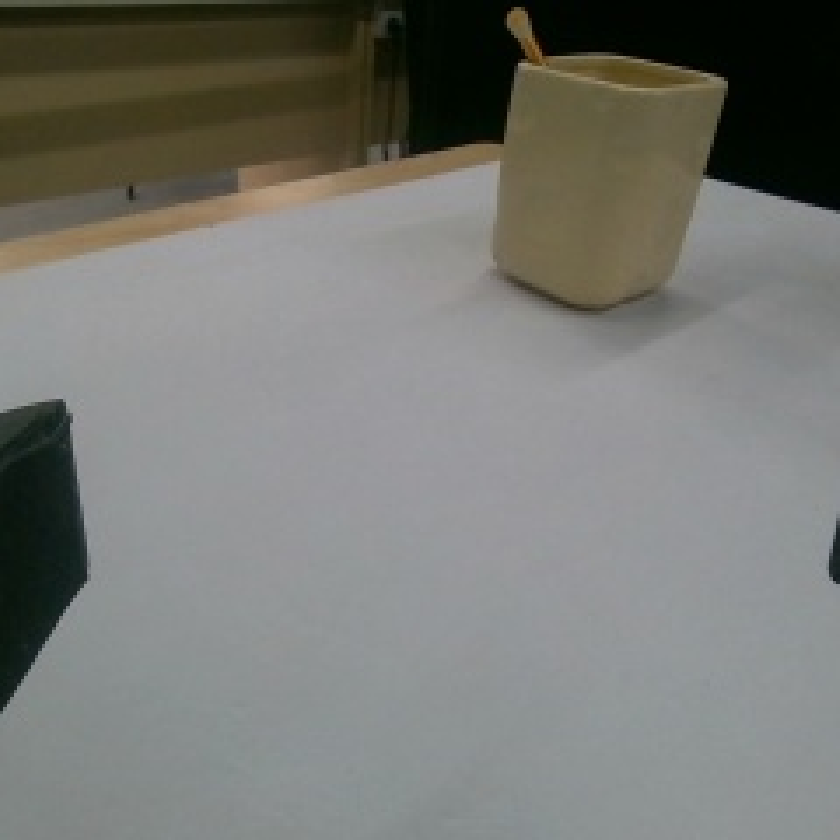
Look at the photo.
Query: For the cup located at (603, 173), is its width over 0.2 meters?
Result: no
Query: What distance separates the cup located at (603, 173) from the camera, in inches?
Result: 14.0 inches
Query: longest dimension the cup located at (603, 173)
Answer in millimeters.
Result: 141 millimeters
